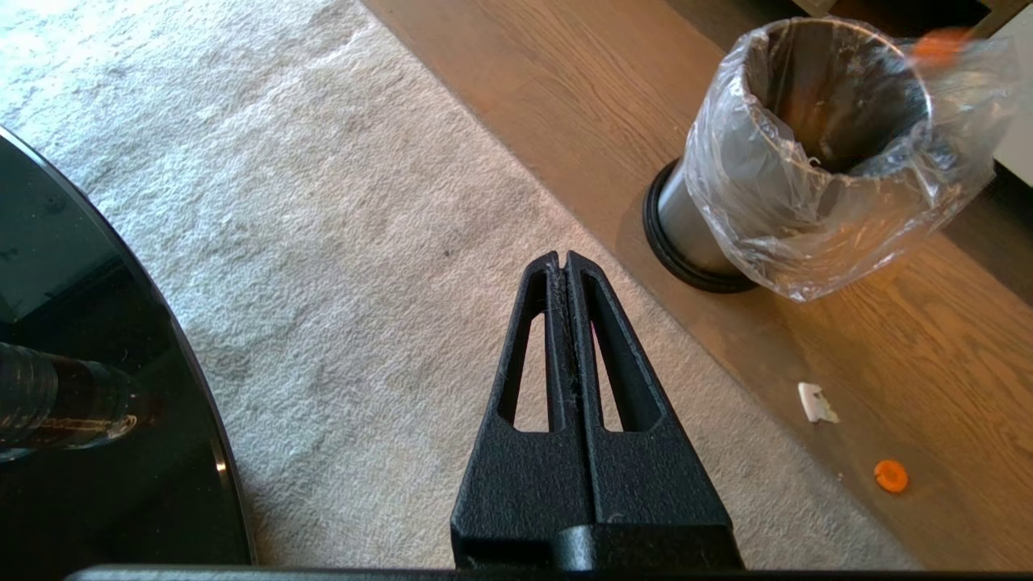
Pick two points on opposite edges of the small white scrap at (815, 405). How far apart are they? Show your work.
Physical span ≈ 6.0 cm
Endpoints: (801, 382), (824, 420)
Span in the image = √((824 − 801)² + (420 − 382)²) = 44 px
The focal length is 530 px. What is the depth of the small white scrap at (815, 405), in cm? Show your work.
Distance from the camera = focal length × physical span ÷ span in the image = 530 × 6.0 ÷ 44 = 72.3 cm
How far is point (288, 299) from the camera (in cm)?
76.1
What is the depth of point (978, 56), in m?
0.498
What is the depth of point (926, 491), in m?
0.715
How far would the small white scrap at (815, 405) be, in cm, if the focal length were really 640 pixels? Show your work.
Distance from the camera = focal length × physical span ÷ span in the image = 640 × 6.0 ÷ 44 = 87.3 cm
